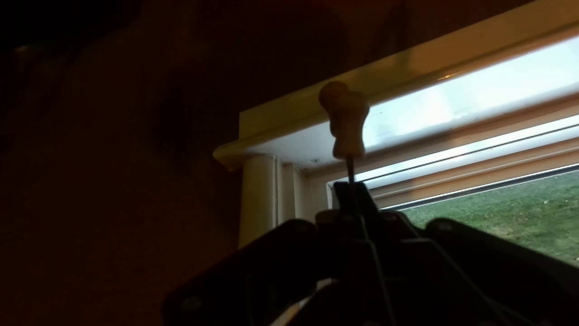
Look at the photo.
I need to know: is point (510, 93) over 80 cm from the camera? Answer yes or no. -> No
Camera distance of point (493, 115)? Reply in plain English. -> It's about 38.1 cm away.
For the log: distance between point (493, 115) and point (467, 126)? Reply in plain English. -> I get 2.8 cm.
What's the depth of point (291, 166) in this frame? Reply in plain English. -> It's about 44.0 cm away.
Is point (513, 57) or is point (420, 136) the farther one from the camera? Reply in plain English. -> Point (420, 136).
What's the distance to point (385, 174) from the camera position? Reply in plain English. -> 43.5 cm, roughly.
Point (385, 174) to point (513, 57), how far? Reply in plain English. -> approx 18.7 cm
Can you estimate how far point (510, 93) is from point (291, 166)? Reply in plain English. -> I'd say 26.1 cm.
